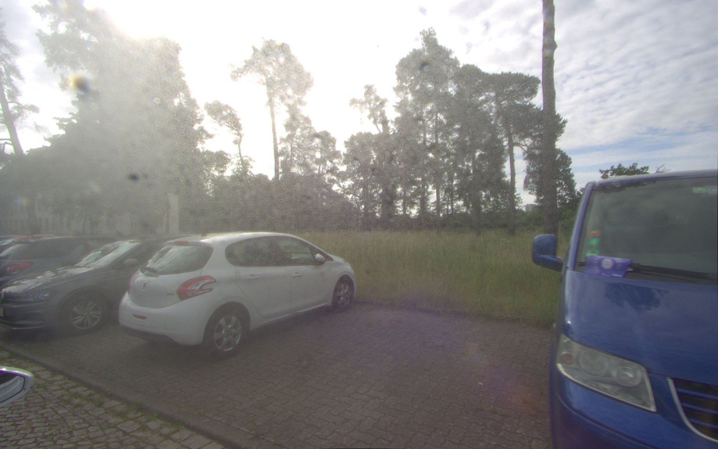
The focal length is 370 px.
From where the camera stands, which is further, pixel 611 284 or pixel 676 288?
pixel 611 284

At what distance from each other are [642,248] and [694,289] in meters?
1.57

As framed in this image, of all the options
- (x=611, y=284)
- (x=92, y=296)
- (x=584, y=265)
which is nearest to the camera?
(x=611, y=284)

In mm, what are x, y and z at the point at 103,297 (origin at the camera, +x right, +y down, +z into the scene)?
(-4230, 1052, 6062)

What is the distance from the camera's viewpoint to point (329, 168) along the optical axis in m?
61.7

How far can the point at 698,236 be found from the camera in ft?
14.0

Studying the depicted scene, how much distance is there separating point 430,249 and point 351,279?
491cm

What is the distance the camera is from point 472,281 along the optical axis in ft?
25.0

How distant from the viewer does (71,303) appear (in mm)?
5557

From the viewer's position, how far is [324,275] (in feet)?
20.2

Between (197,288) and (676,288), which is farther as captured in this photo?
(197,288)

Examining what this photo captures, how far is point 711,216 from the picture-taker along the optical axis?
4.20 metres

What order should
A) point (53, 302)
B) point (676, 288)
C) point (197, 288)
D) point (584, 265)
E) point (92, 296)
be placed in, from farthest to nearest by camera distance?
point (92, 296)
point (53, 302)
point (197, 288)
point (584, 265)
point (676, 288)

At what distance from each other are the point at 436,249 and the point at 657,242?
9277 millimetres

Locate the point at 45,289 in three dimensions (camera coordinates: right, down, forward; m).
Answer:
(-4.56, 0.82, 5.34)

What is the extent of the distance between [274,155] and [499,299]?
92.7 feet

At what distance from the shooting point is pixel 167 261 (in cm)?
517

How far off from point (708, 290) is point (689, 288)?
0.07 meters

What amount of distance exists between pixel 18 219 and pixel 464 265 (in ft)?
327

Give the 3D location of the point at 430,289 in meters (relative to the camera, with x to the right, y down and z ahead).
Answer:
(1.39, 1.09, 7.22)

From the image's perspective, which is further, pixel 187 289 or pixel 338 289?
pixel 338 289

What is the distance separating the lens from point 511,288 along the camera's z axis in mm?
7442

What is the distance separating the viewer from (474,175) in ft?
146
